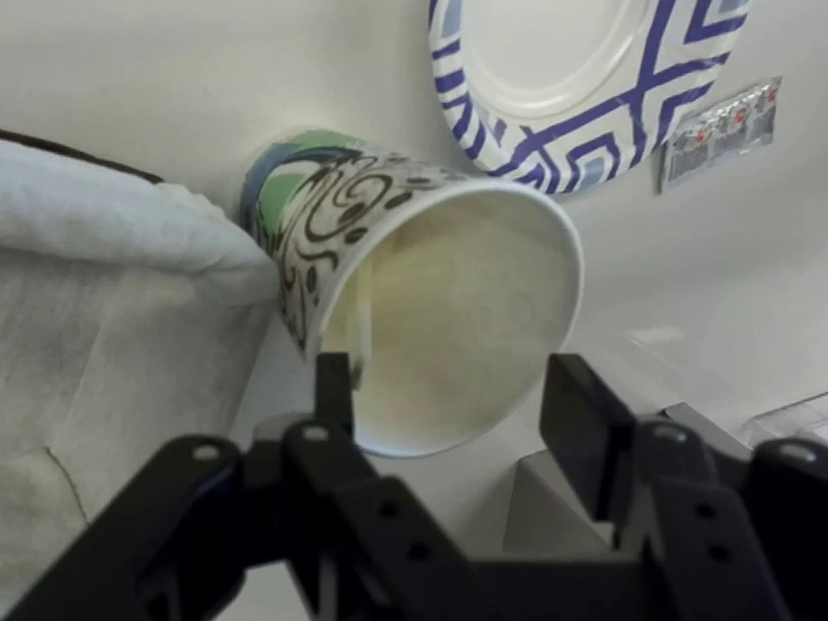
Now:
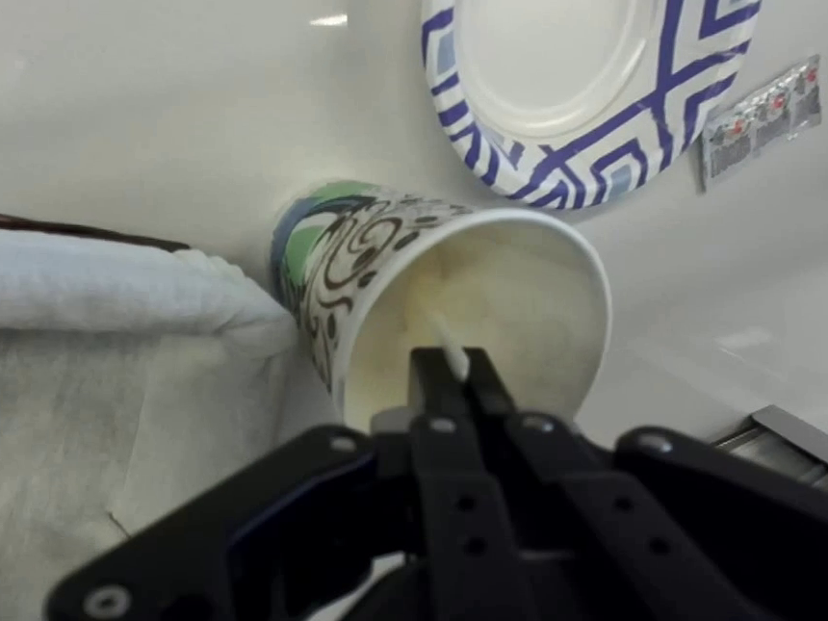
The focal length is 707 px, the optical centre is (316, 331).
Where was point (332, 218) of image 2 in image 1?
[315, 167]
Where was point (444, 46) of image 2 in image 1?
[452, 10]
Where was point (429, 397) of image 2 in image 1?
on the gripper
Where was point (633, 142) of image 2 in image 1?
[608, 136]
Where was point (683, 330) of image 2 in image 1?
[618, 324]
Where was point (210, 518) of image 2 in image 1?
on the gripper
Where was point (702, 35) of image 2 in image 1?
[687, 40]
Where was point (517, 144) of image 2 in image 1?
[500, 122]
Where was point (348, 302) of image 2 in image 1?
[332, 257]
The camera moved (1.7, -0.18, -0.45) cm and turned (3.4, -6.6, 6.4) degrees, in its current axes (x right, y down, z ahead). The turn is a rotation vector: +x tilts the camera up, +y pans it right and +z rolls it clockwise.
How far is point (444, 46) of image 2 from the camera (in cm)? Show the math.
In image 1: (452, 10)
Lens distortion: small
Without the rotation = (452, 10) rotated by (-3.4, 6.6, -6.4) degrees = (499, 34)
Parallax in x = 499 − 444 = 55 px
Pixels from centre = 499 − 316 = 183 px
Depth = (focal length × move right − pixels from centre × move ahead) / parallax = (707 × 1.7 − 183 × (-0.45)) / 55 = (1201.9 − (-82.35)) / 55 = 1284.25 / 55 = 23.4 cm
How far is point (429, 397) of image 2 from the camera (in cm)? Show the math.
In image 1: it moves with the camera, so can't triangulate
Depth by eye ≈ 14.6 cm
